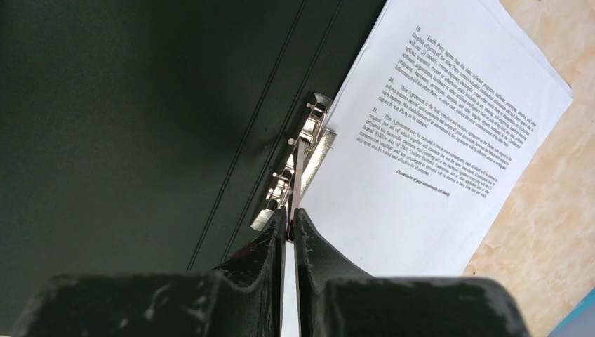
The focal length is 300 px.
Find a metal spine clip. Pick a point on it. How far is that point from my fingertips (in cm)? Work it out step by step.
Where the fingertips would meet: pixel (289, 212), depth ≈ 14.9 cm
Metal spine clip: pixel (313, 140), depth ≈ 19.7 cm
Ahead = object depth - fingertip depth = 19.7 - 14.9 = 4.8 cm
Right of the fingertips ≈ 1.4 cm
Down from the fingertips ≈ -4.0 cm
Distance = √(ahead² + right² + down²) = √(4.8² + 1.4² + (-4.0)²) = 6.4 cm
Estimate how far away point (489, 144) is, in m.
0.259
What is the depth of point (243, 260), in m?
0.084
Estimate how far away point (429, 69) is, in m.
0.209
